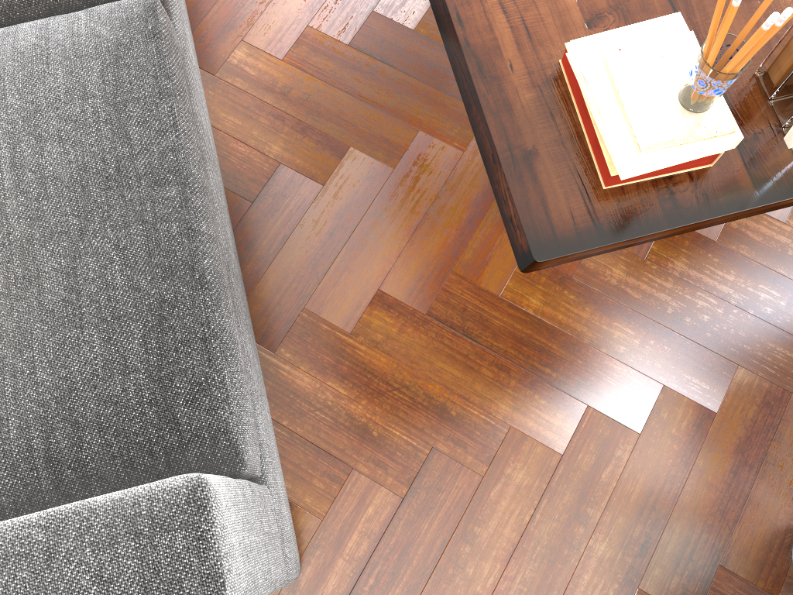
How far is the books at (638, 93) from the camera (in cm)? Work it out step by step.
Edge pixels: (626, 25), (678, 165)
Real size ≈ 20.2 cm
Size in the image = √((678 - 626)² + (165 - 25)²) = 149 px
Focal length ≈ 690 px
Depth = focal length × real size / size in the image = 690 × 20.2 / 149 = 93.5 cm
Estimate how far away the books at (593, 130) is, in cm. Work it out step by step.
Edge pixels: (560, 60), (716, 162)
Real size ≈ 26.3 cm
Size in the image = √((716 - 560)² + (162 - 60)²) = 186 px
Depth = focal length × real size / size in the image = 690 × 26.3 / 186 = 97.6 cm
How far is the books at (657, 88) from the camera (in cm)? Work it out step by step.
Edge pixels: (648, 37), (689, 143)
Real size ≈ 15.1 cm
Size in the image = √((689 - 648)² + (143 - 37)²) = 114 px
Depth = focal length × real size / size in the image = 690 × 15.1 / 114 = 91.4 cm
